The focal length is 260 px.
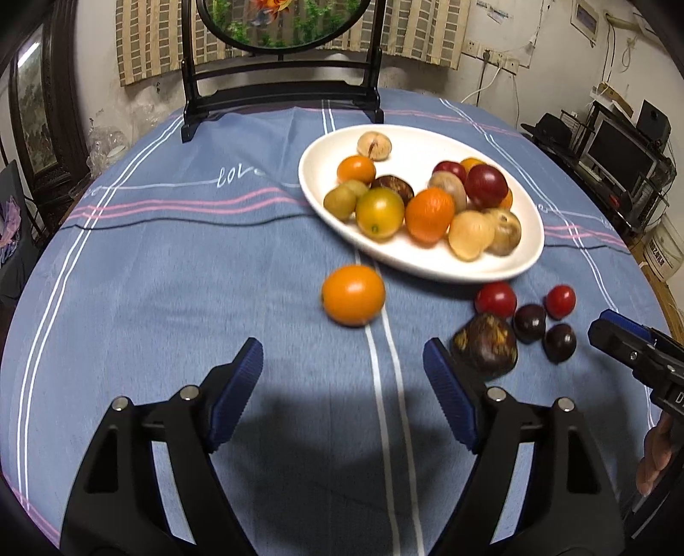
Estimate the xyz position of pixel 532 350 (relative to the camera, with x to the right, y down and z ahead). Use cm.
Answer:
(14.8, 6.1, 15.8)

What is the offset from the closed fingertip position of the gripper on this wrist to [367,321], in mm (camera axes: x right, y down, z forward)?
(16, -4, 27)

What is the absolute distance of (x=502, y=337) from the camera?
0.462 feet

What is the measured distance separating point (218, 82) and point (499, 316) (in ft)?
4.008

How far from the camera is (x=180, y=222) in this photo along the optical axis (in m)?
0.209

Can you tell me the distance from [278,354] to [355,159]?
17.9 cm

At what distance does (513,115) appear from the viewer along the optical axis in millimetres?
973

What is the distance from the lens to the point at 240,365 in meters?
0.090

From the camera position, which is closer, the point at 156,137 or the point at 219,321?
the point at 219,321

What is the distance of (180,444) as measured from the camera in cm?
4.7

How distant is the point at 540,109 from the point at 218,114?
5.029 ft

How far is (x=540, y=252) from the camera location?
18.0 cm

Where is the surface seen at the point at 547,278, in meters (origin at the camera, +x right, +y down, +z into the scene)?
(0.206, 0.007, 0.203)

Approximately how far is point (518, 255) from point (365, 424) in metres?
0.189

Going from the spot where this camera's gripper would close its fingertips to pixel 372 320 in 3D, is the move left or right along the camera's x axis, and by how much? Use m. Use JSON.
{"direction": "right", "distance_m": 0.020}

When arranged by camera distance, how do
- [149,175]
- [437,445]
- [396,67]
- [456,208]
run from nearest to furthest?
1. [437,445]
2. [456,208]
3. [149,175]
4. [396,67]

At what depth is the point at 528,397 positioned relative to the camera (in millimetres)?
134

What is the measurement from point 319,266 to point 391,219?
6.3 centimetres

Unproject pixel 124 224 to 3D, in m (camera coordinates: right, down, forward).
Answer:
(-0.226, -0.049, 0.202)

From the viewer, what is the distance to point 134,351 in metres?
0.134

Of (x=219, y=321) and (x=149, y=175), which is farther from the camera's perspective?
(x=149, y=175)

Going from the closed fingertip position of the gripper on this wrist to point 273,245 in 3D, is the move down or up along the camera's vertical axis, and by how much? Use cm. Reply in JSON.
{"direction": "up", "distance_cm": 5.6}

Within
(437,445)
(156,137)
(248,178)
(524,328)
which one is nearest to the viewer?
(437,445)

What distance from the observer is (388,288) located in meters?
0.183

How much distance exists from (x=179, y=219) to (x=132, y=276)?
0.072m

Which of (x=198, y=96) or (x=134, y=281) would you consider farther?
(x=198, y=96)

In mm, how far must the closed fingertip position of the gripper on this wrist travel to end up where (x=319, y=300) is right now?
50
